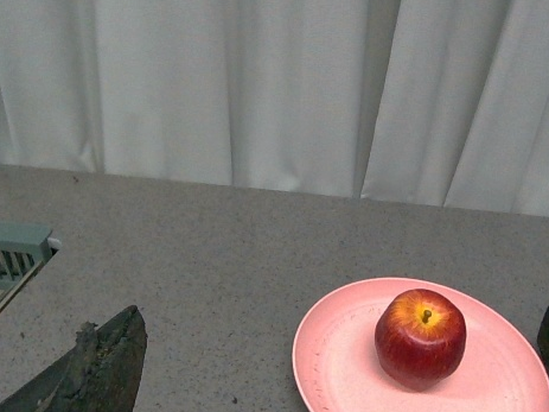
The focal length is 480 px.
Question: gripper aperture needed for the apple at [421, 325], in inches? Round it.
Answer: 3

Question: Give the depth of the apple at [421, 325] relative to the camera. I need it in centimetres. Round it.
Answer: 40

